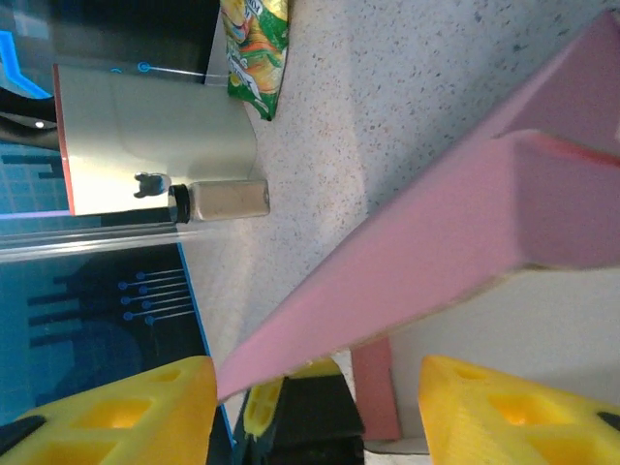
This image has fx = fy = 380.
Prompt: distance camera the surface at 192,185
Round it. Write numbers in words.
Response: forty centimetres

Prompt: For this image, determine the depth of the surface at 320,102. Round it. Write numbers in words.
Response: thirty-four centimetres

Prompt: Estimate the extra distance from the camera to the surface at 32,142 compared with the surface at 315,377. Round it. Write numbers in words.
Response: eighteen centimetres

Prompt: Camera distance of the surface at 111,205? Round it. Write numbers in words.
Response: forty-three centimetres

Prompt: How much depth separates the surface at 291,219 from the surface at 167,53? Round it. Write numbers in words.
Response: eighteen centimetres

